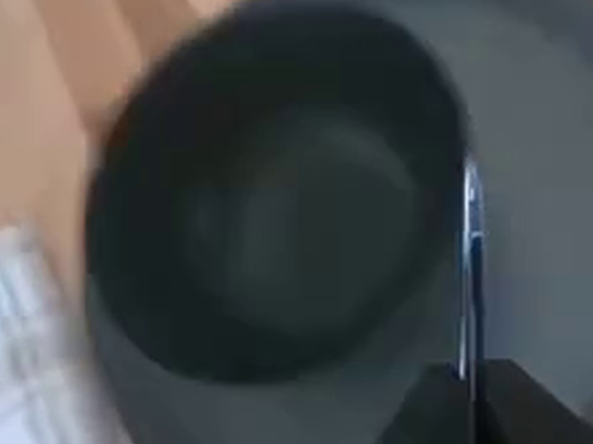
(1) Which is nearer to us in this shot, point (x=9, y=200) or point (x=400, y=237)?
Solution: Point (x=400, y=237)
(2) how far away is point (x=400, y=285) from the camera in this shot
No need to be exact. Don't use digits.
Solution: Thirty-three centimetres
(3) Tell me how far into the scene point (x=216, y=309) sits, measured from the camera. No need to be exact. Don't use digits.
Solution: Thirty-five centimetres
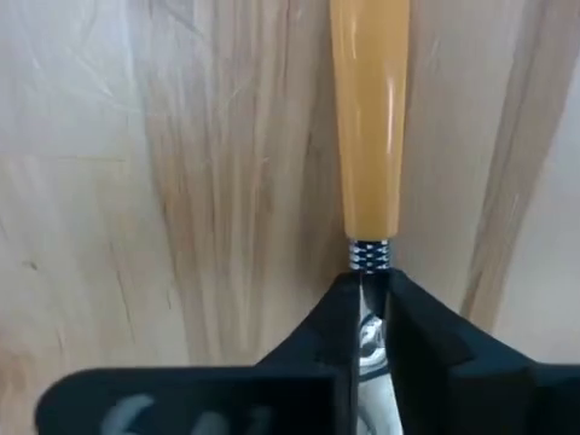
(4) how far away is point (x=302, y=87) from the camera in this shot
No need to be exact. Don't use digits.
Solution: Nine centimetres
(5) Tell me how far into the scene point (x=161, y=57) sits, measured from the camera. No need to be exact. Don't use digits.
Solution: Nine centimetres
